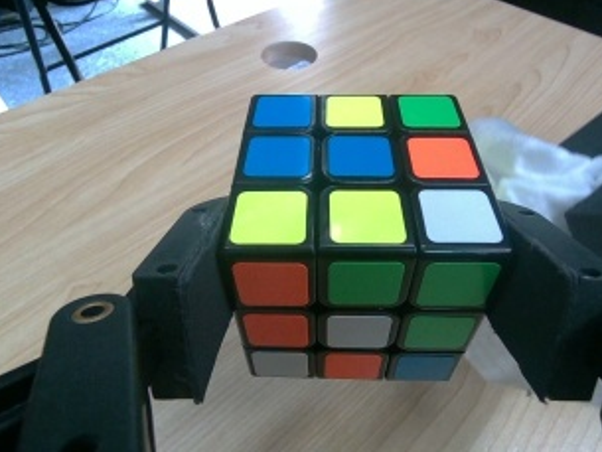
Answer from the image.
What is the distance between the cube near x=364, y=231 and the table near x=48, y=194, measured point to point, in metres? 0.261
What's the actual width across the cube, in metres? 0.050
Looking at this photo, is the cube or the table farther from where the picture was taken? table
